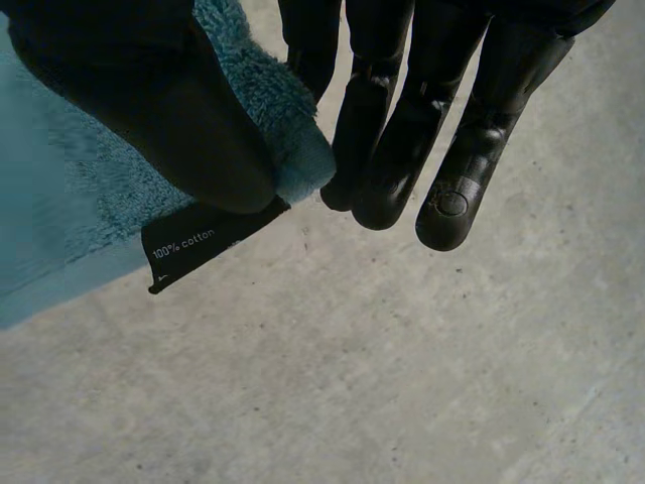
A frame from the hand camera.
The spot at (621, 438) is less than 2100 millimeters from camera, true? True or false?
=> true
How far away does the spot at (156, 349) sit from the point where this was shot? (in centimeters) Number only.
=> 56.5
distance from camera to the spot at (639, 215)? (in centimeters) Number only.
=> 90.7
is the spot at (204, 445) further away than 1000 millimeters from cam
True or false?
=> false
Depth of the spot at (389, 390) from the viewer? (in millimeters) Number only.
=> 707
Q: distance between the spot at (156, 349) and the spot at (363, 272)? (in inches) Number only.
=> 13.4
